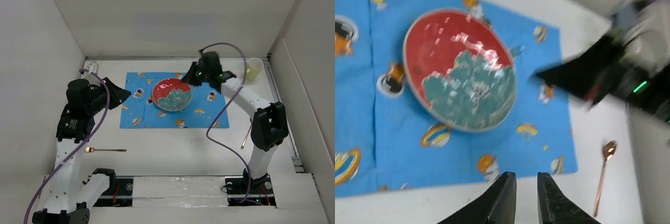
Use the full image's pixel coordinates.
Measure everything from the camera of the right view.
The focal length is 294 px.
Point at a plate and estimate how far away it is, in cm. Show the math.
Position in the image: (461, 71)
Endpoints: (419, 16), (499, 123)
Size in pixels = √((499 − 419)² + (123 − 16)²) = 134 px
Actual size ≈ 21.4 cm
Depth = focal length × actual size / size in pixels = 294 × 21.4 / 134 = 47.0 cm
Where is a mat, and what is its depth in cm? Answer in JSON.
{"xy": [546, 149], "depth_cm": 63.2}
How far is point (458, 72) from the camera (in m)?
0.51
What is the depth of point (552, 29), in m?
0.72
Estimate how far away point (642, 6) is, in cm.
41.4
